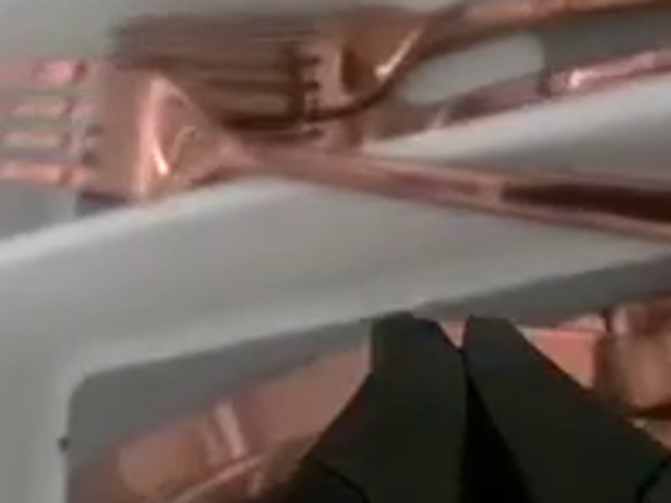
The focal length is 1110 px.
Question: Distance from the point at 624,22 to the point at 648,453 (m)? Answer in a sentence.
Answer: The real-world distance between the point at 648,453 and the point at 624,22 is approximately 0.134 m.

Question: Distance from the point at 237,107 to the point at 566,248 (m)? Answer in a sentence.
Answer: The real-world distance between the point at 566,248 and the point at 237,107 is approximately 0.068 m.

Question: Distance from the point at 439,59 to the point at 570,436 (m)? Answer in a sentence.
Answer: The real-world distance between the point at 570,436 and the point at 439,59 is approximately 0.141 m.

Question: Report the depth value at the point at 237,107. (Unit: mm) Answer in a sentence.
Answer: The camera sees the point at 237,107 at a depth of 211 mm.

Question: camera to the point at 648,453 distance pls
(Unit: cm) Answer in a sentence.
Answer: The point at 648,453 lies at roughly 7.5 cm from the camera.

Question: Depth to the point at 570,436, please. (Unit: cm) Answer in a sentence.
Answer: The range from the camera to the point at 570,436 is 7.8 cm.

